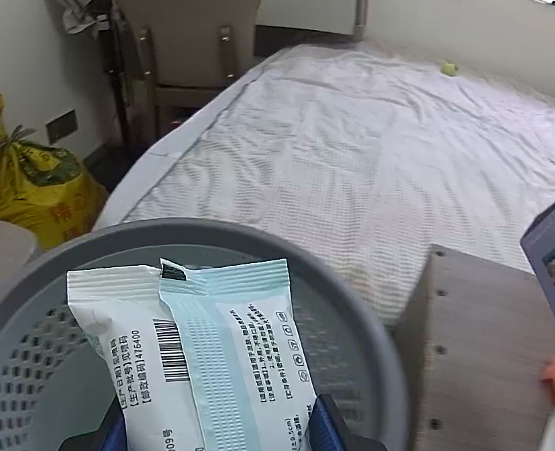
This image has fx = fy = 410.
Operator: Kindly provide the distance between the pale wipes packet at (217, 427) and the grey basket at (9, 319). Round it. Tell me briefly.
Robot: It comes to 21 cm.
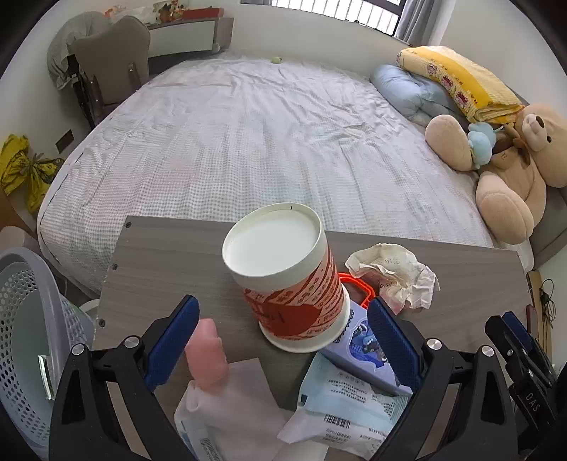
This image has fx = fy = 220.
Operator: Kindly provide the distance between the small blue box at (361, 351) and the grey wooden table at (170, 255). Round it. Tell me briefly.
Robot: It comes to 18 cm.
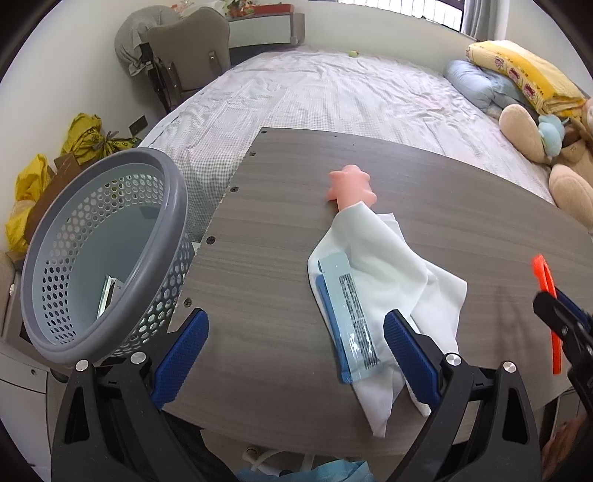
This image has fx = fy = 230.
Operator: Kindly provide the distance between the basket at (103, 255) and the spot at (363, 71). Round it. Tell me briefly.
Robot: It comes to 108 cm.
